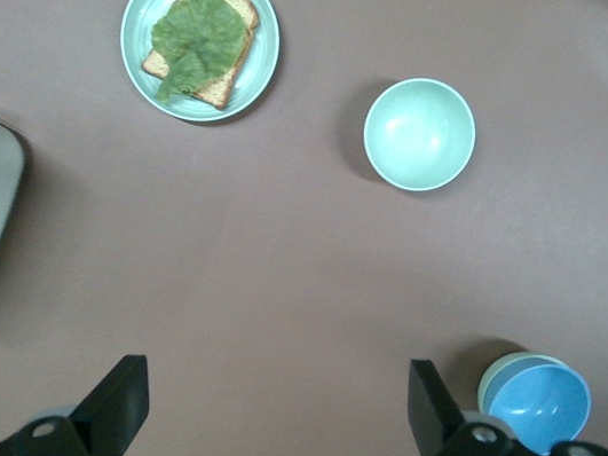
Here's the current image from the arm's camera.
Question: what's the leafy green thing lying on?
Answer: a slice of bread

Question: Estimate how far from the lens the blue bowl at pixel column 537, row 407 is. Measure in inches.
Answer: About 24.1 inches

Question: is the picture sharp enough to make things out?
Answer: yes, it's fairly clear and evenly lit, with soft shadows.

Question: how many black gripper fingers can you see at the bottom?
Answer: two

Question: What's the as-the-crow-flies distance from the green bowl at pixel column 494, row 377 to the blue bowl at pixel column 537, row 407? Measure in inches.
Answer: About 4.1 inches

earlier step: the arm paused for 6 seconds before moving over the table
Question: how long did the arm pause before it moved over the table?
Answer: 6 seconds

